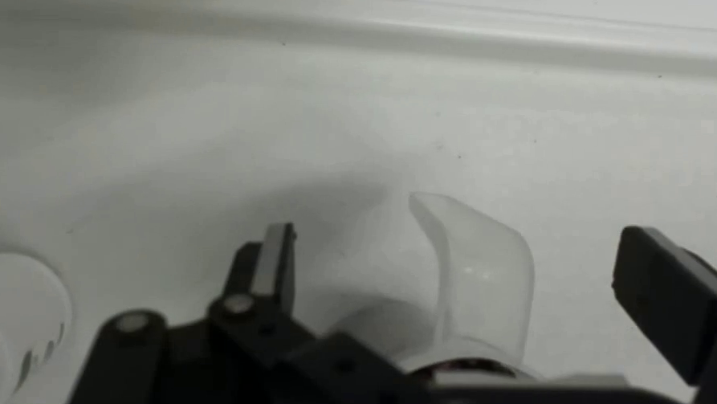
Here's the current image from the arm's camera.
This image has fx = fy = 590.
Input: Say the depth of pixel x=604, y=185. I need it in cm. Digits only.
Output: 26.1
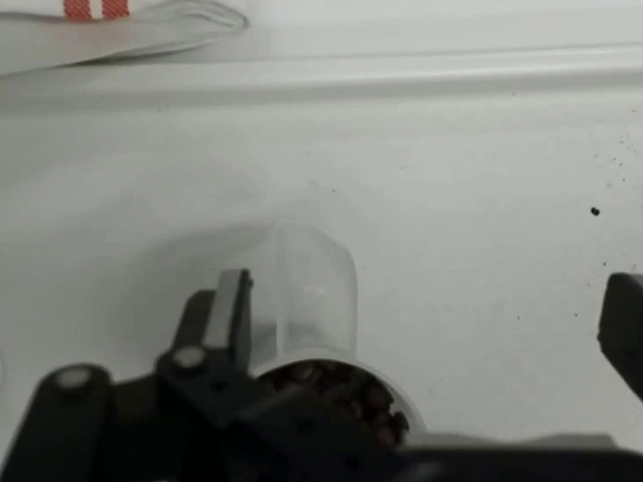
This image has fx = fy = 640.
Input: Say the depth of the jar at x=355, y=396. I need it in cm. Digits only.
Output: 22.9
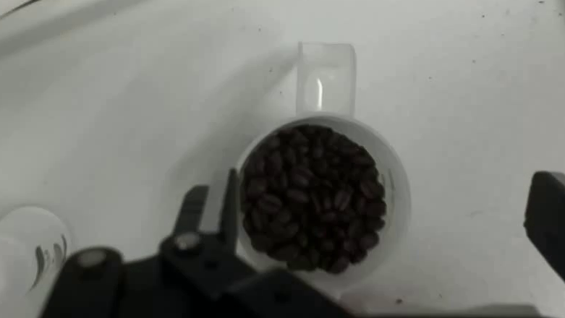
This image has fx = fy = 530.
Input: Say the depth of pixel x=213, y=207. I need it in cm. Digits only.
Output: 13.5
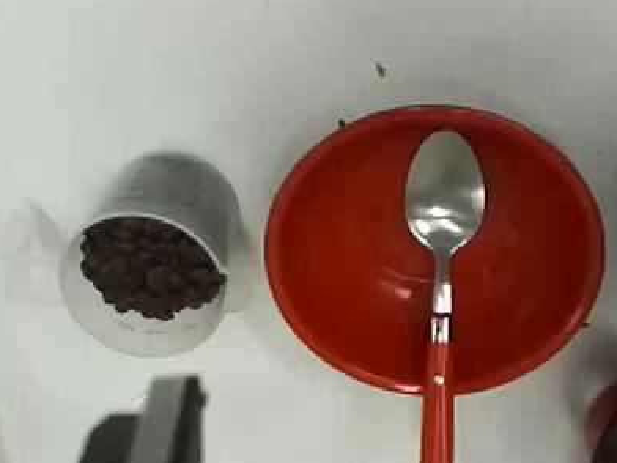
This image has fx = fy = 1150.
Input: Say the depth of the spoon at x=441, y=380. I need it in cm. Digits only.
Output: 57.1
